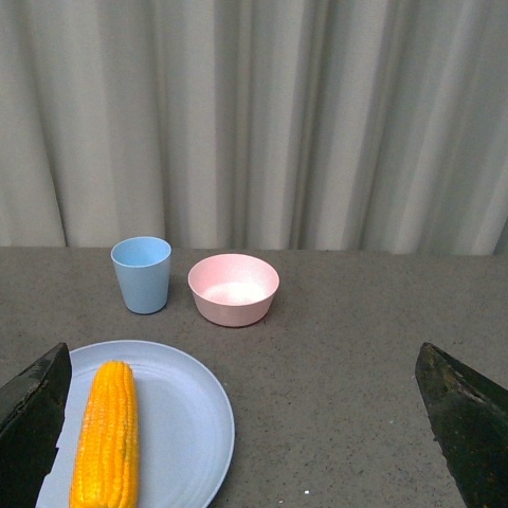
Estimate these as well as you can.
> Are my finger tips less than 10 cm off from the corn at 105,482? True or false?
False
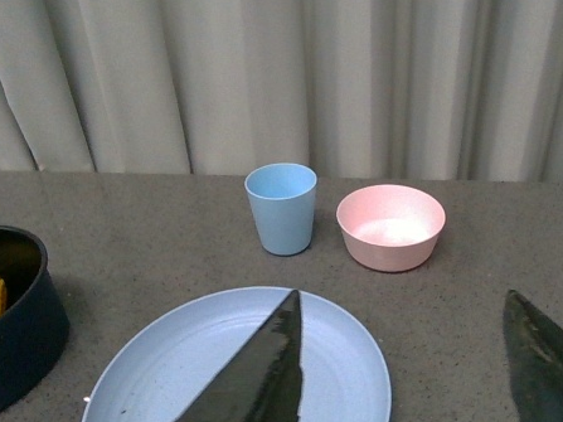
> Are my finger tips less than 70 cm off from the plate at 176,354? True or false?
True
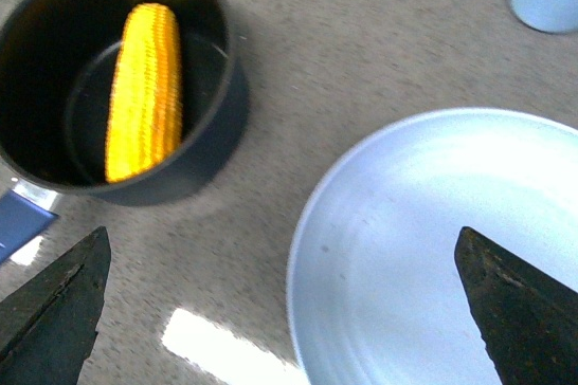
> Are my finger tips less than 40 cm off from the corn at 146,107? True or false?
True
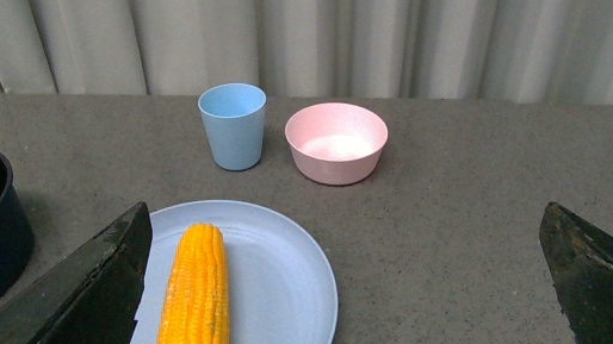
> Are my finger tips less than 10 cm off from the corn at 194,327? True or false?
False
